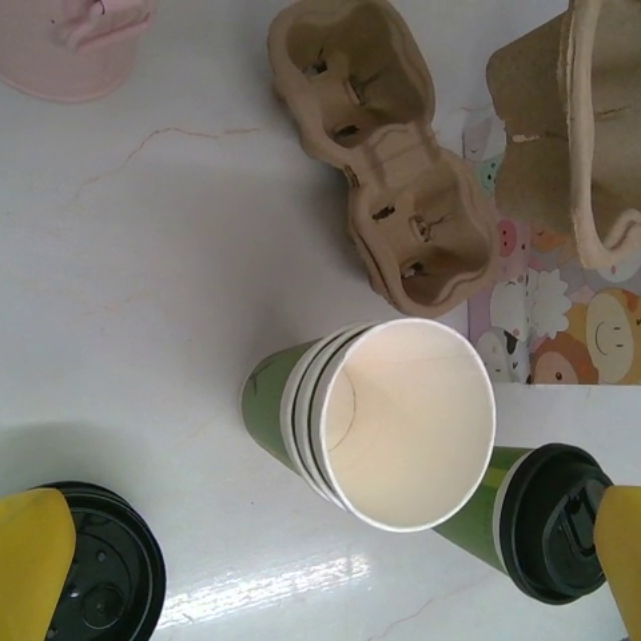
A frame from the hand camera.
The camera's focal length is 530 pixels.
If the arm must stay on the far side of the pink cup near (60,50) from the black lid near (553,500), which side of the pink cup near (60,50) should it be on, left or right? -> Left.
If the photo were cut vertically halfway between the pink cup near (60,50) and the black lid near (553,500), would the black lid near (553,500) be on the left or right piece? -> Right.
